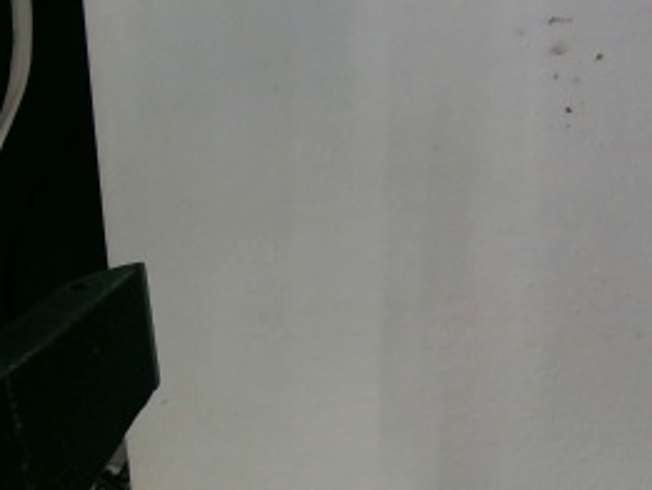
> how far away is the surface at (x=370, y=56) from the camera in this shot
20.6 centimetres
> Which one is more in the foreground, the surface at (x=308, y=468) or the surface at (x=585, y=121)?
the surface at (x=585, y=121)
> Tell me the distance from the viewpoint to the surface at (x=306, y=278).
21.9 centimetres
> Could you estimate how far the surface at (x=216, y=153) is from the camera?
22.0 centimetres
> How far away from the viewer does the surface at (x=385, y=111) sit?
20.7 centimetres
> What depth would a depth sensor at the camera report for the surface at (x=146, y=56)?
22.1 centimetres
